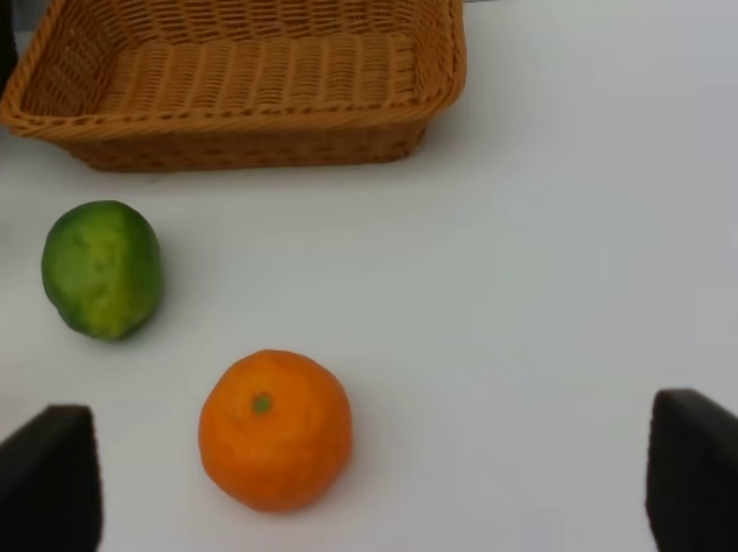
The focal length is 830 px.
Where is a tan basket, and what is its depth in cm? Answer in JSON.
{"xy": [239, 62], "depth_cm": 65.4}
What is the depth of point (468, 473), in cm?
40.1
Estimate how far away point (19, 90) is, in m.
0.542
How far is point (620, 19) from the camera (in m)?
0.644
